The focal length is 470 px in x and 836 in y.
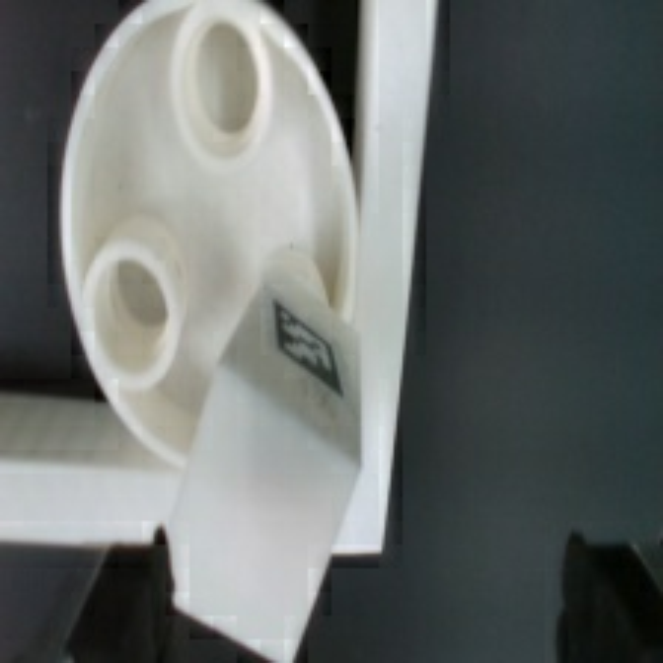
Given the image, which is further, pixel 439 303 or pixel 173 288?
pixel 439 303

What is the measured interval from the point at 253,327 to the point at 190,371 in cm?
8.9

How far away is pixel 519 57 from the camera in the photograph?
193 mm

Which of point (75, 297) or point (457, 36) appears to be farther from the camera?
point (457, 36)

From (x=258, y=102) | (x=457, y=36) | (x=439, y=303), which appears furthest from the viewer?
(x=439, y=303)

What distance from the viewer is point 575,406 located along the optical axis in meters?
0.231

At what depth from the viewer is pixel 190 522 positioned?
0.105 meters

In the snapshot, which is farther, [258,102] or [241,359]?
[258,102]

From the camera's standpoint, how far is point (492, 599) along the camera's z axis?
25.2 cm

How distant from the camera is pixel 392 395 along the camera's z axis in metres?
0.186

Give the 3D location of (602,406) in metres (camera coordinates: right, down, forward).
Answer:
(0.132, 0.023, 0.233)

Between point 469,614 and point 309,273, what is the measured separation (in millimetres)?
145

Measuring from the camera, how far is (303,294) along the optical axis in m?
0.152

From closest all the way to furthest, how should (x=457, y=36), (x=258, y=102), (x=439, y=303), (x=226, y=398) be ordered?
(x=226, y=398), (x=258, y=102), (x=457, y=36), (x=439, y=303)

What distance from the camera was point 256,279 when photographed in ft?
0.628

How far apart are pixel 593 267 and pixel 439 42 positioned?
0.314 feet

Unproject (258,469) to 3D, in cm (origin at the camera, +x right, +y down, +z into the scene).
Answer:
(-1.7, 1.8, 10.4)

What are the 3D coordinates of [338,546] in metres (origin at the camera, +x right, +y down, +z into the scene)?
(0.001, 0.053, 0.199)

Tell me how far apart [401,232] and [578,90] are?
9.1 cm

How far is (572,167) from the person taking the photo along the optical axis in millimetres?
205

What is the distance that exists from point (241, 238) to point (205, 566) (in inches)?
3.73

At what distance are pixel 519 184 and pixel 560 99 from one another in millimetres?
25

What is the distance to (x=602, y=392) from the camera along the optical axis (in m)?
0.231
